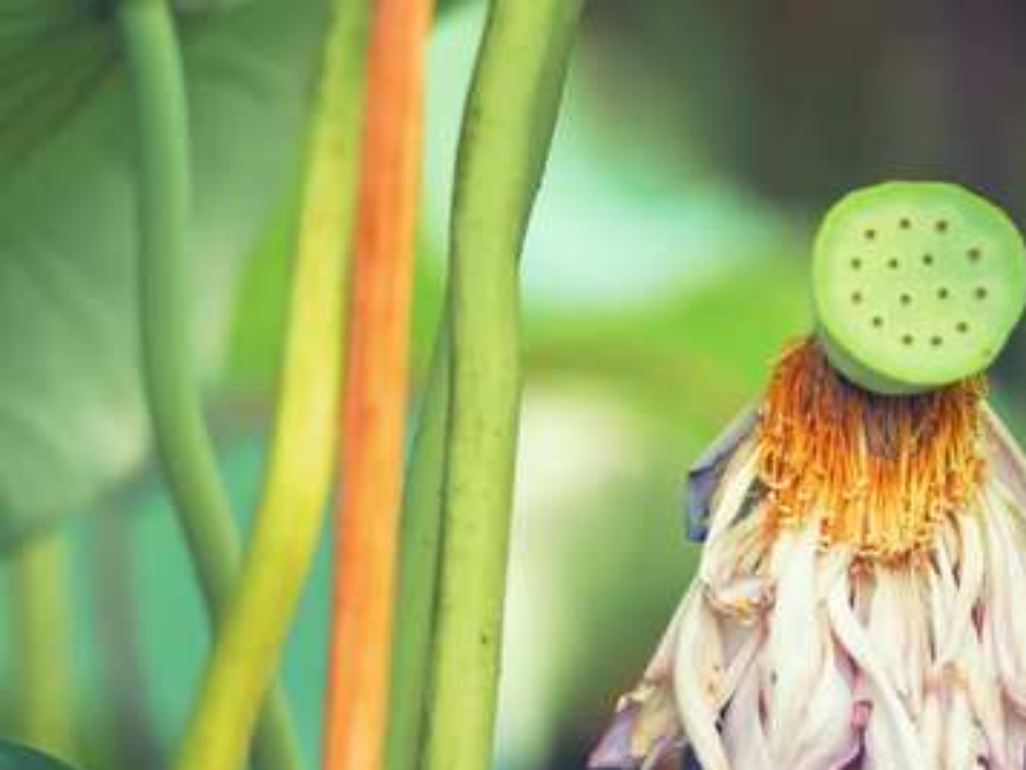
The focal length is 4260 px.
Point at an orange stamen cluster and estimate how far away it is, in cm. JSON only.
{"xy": [866, 455], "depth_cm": 78.2}
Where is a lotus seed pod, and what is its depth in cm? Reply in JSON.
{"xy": [918, 285], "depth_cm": 76.3}
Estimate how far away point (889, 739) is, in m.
0.76
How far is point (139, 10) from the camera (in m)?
0.87
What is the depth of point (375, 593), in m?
0.77
